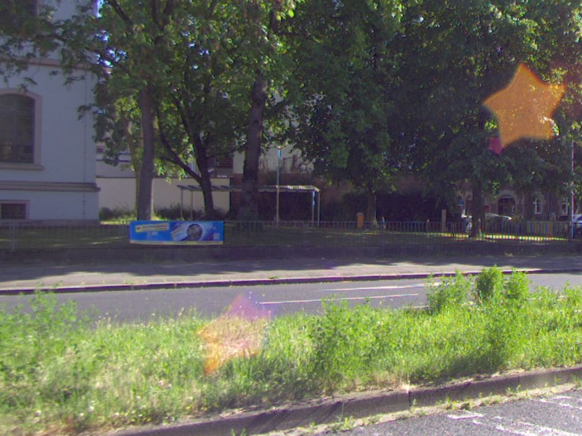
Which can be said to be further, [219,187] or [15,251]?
[219,187]

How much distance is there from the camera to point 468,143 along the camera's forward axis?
2205 cm

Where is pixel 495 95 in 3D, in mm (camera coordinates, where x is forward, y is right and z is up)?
(22381, 7243, 4193)

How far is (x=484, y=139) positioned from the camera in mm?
21881

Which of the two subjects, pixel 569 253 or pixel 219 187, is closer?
pixel 569 253

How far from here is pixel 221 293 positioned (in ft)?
40.1

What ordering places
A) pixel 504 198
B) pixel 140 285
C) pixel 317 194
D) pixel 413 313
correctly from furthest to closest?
pixel 504 198 → pixel 317 194 → pixel 140 285 → pixel 413 313

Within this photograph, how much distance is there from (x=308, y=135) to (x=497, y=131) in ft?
28.9

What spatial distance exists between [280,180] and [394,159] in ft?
63.7

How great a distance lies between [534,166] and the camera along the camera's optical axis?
74.1ft

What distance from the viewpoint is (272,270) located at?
52.0 feet

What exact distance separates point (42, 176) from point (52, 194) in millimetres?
622

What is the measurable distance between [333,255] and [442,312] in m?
12.4

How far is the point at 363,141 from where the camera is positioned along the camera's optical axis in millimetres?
26806

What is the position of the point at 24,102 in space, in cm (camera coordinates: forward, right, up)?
(2946, -1073, 462)

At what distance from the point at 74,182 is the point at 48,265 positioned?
754cm

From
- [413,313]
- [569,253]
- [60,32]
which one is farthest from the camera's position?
[569,253]

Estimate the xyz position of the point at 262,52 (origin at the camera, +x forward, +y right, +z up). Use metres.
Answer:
(18.61, -0.74, 4.46)

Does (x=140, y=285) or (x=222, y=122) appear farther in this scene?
(x=222, y=122)

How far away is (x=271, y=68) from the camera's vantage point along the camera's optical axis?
18918 mm

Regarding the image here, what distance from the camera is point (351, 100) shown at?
26207mm

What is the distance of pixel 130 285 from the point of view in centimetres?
1458

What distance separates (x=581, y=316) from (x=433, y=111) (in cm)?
1916
